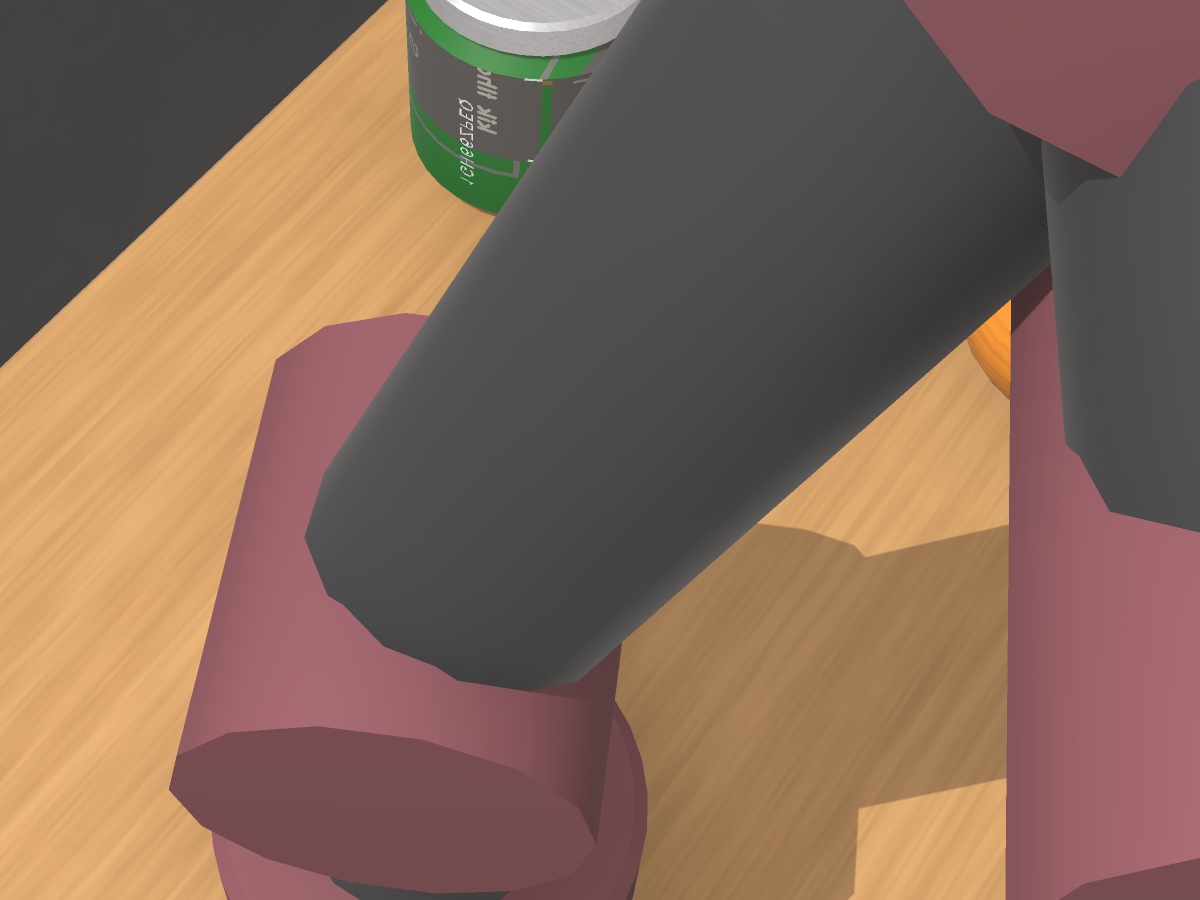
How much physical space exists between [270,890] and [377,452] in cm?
20.2

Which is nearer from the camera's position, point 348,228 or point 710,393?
point 710,393

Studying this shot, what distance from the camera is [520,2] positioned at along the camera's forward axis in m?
0.622

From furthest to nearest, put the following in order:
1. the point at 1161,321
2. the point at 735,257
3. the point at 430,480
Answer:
the point at 430,480
the point at 735,257
the point at 1161,321

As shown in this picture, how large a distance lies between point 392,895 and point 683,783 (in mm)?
111

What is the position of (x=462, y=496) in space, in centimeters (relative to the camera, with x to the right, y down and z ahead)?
(-2.5, 0.8, 34.9)

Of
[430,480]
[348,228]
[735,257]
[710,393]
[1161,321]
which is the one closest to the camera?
[1161,321]

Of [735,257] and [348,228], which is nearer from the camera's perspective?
[735,257]

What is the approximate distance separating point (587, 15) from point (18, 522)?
0.797 feet

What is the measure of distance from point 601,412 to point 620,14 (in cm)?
34.2

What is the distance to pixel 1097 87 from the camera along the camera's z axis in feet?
0.691

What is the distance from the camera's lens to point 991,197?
0.252 meters

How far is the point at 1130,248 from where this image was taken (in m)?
0.225

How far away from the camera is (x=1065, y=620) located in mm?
246

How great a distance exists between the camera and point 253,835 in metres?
0.443

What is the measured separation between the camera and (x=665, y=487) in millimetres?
321

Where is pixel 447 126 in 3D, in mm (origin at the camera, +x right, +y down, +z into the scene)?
(-52, -110, 668)

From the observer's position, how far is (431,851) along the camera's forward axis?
1.438 feet

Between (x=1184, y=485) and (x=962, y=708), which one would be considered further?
(x=962, y=708)

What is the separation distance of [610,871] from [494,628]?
7.34 inches

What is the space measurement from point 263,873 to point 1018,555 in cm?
32.2

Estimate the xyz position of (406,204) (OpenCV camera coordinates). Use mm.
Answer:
(-69, -88, 701)

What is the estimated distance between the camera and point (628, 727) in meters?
0.565
